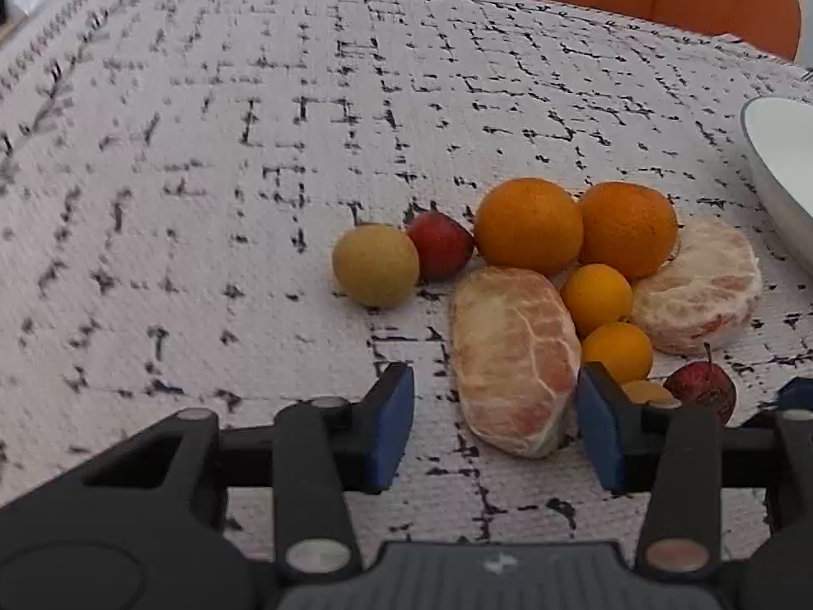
Does the width of the orange near (530, 222) exceed 78 mm? Yes or no? No
Which horizontal direction must the orange near (530, 222) itself travel to be centred in the picture? Left
